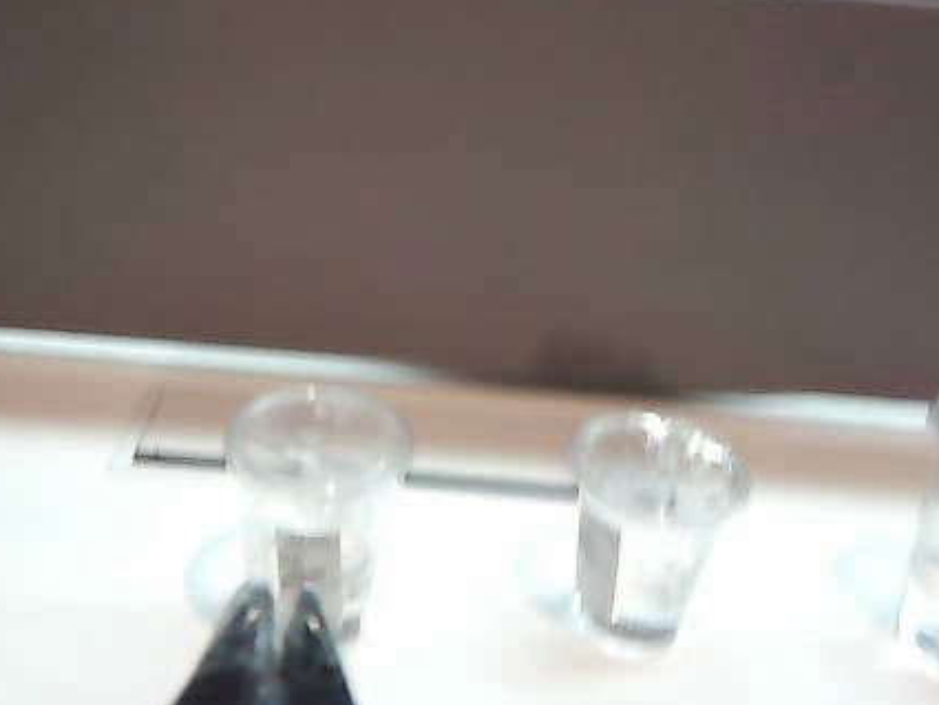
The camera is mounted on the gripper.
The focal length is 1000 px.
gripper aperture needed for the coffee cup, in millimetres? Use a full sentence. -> Measured across, the coffee cup comes to 74 millimetres.
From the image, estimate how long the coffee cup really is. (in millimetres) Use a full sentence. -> The real-world length of the coffee cup comes to approximately 124 millimetres.
